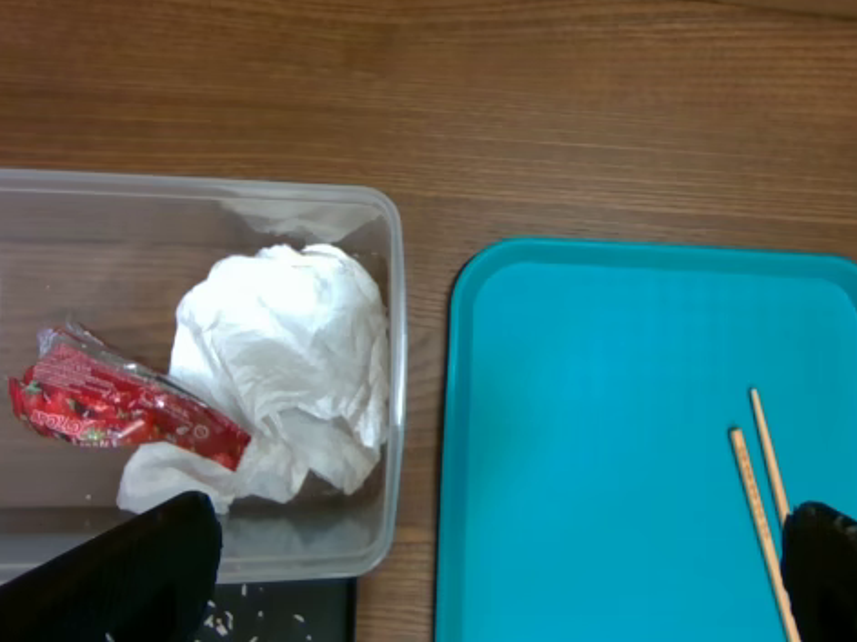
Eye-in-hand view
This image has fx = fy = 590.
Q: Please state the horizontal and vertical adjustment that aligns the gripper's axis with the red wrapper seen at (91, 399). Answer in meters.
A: In the gripper frame, pointing the fingers straight at the red wrapper seen at (91, 399) calls for a shift of 0.228 m to the left and 0.111 m down.
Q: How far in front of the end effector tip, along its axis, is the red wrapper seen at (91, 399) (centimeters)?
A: In the gripper's forward direction, the gap from the tips to the red wrapper seen at (91, 399) measures 19.9 cm.
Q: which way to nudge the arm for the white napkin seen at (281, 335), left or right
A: Aligning the TCP with the white napkin seen at (281, 335) requires a shift to the left.
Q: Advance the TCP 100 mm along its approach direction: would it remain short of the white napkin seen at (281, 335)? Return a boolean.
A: true
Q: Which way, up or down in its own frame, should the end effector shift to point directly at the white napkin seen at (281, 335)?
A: In gripper coordinates, the vertical direction toward the white napkin seen at (281, 335) is down.
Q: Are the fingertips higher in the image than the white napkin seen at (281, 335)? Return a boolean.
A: False.
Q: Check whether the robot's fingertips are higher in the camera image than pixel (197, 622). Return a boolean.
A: True.
